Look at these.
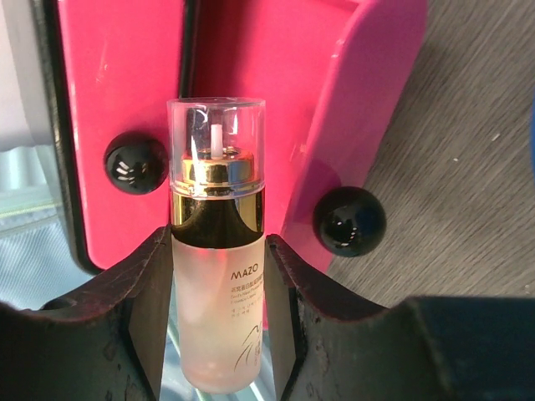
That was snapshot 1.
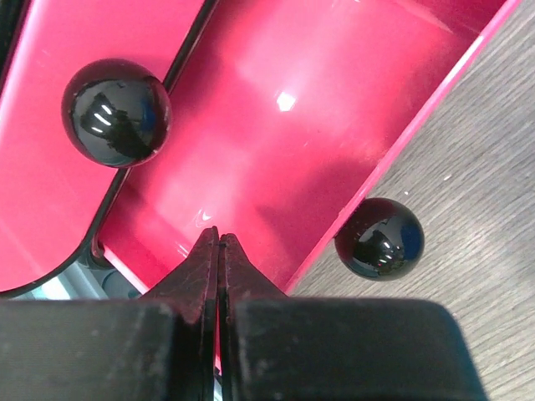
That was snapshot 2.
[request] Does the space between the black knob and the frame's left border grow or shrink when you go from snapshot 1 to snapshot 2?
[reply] shrink
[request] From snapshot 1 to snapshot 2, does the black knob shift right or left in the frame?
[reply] left
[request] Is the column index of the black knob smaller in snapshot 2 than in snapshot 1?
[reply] yes
